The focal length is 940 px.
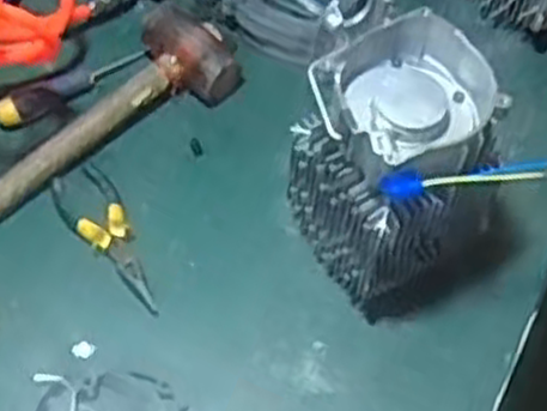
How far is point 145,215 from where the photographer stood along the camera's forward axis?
81.3 cm

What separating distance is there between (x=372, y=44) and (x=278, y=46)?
0.22 meters

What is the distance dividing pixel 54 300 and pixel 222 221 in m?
0.16

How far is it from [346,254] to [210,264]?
13.1cm

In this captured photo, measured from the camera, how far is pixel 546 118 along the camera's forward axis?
2.919ft

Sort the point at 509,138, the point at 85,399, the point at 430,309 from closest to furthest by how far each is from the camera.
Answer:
the point at 85,399 < the point at 430,309 < the point at 509,138

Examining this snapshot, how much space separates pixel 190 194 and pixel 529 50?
0.37 meters

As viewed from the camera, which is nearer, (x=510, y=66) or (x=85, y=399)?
(x=85, y=399)

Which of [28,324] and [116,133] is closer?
[28,324]

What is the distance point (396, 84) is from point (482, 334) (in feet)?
0.77

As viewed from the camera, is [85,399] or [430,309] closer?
[85,399]

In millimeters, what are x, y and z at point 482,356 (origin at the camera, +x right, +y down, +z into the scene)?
(173, 124, 778)

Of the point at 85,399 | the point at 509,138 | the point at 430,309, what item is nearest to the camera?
the point at 85,399

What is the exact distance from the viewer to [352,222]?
2.299 ft

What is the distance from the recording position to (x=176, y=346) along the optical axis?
75.3cm

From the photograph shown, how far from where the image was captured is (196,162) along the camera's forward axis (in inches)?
33.74

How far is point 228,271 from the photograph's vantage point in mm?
798

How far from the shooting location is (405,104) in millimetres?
675

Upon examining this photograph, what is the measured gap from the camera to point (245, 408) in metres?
0.73

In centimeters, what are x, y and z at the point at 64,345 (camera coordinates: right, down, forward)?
(-16.7, 11.2, 74.3)

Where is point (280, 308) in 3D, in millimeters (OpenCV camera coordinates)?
(6, 86, 780)

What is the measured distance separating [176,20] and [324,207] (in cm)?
26.3

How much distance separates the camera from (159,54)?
2.849 ft
